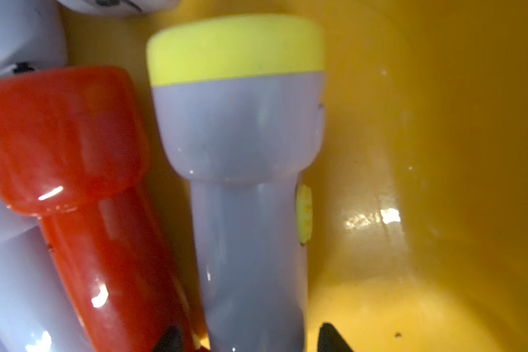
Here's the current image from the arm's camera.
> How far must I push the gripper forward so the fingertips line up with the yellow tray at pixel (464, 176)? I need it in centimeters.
around 2.0 centimeters
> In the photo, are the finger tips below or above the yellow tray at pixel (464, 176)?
below
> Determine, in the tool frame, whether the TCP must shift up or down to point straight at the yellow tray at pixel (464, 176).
up
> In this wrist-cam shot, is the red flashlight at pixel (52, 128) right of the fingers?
no
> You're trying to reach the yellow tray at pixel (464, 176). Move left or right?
right
